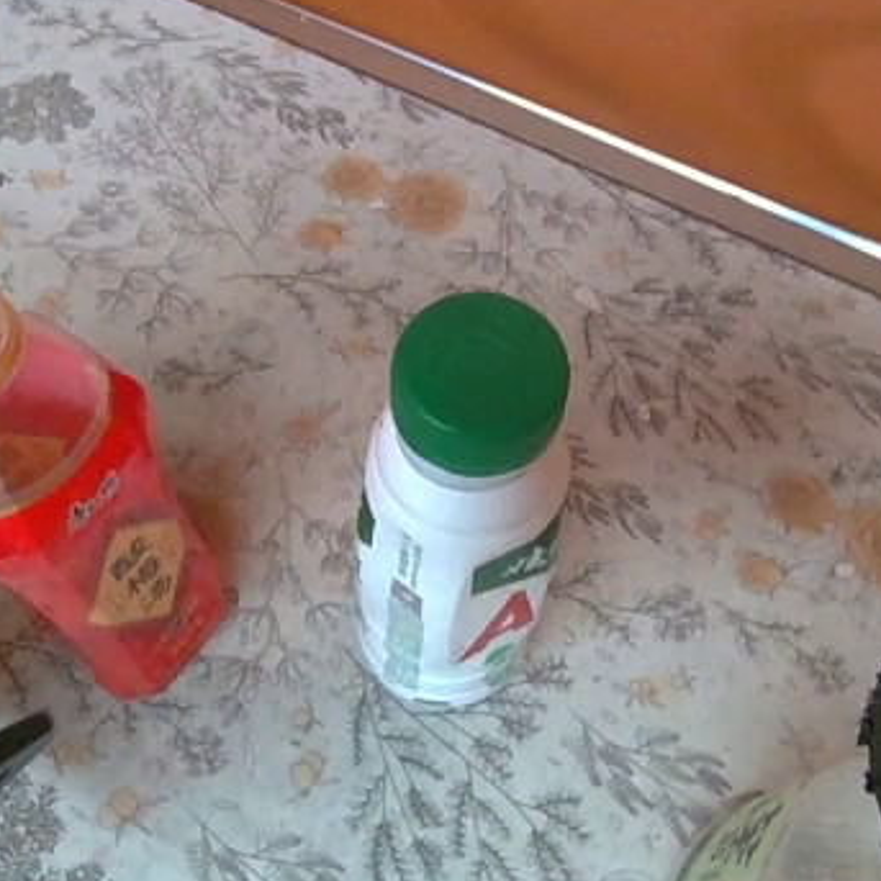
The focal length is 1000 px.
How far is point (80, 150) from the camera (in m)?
0.516
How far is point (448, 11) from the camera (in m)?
0.542
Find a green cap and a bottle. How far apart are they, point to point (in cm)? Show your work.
Green cap: at (481, 368), depth ≈ 21.9 cm
Bottle: at (466, 463), depth ≈ 22.1 cm
Difference across the image ≈ 2.1 cm
Depth difference = 22.1 - 21.9 = 0.2 cm
Distance = √(difference across the image² + depth difference²) = √(2.1² + 0.2²) = 2.1 cm
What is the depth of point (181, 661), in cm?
36.7
